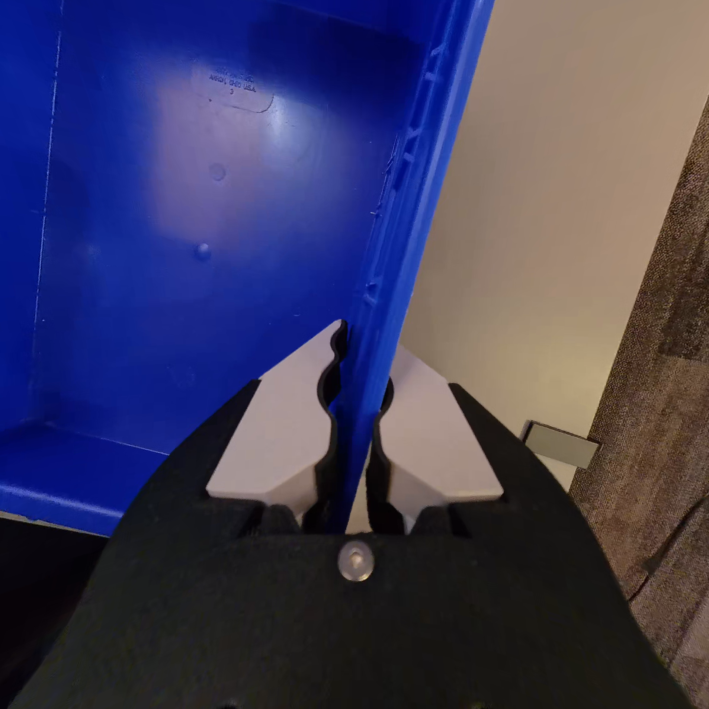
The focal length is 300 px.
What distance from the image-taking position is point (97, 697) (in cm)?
3.7

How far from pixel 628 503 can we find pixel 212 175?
1357 millimetres

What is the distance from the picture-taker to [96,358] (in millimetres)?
184

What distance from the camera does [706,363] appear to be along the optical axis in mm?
865

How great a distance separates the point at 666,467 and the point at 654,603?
1.642 ft

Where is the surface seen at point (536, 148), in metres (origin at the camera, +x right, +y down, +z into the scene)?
(0.099, -0.113, 0.163)

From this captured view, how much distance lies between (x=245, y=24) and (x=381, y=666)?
0.25 m

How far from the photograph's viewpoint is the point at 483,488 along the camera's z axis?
6.5cm

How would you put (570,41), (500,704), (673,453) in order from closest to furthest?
(500,704)
(570,41)
(673,453)

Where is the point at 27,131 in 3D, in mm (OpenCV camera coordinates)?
(-168, -115, 154)

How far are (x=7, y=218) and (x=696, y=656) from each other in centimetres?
197.4

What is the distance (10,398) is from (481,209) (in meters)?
0.30

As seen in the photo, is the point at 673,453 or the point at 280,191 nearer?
the point at 280,191

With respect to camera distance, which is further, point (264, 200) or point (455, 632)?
point (264, 200)

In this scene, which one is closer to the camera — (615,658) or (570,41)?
(615,658)

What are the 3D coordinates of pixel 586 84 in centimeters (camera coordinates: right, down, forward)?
(12.2, -14.2, 15.7)

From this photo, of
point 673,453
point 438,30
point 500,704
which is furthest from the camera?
point 673,453

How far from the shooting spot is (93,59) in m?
0.16

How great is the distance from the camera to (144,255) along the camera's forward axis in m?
0.17

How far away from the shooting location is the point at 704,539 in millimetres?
964

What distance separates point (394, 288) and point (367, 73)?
146 mm

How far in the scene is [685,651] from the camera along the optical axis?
3.399 ft

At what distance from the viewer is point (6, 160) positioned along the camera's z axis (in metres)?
0.15
